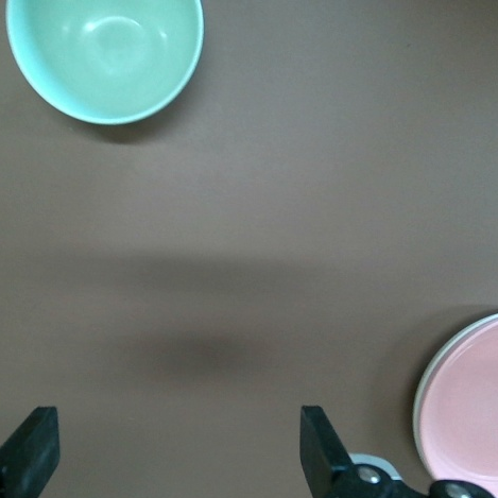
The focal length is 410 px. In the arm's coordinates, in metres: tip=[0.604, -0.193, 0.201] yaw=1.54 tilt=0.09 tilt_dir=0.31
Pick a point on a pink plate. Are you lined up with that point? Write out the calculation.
Pink plate: at (477, 419)
Spot straight below the gripper: (187, 288)
Offset right in the picture ≈ 0.276 m
Offset up in the picture ≈ -0.136 m
Picture right, in the arm's axes = (cos(yaw), sin(yaw)) = (cos(1.54), sin(1.54)) = (0.031, 1.000)
Picture up, in the arm's axes = (-sin(yaw), cos(yaw)) = (-1.000, 0.031)
Move = offset right × picture right + offset up × picture up = 0.276 × (0.031, 1.000) + (-0.136) × (-1.000, 0.031) = (0.145, 0.272) m
Goal = tip + move = (0.604, -0.193) + (0.145, 0.272) = (0.749, 0.079) m
Distance to move = √(0.145² + 0.272²) = 0.308 m
Lined up (within 0.02 m)? 0.308 ≥ 0.02, so no
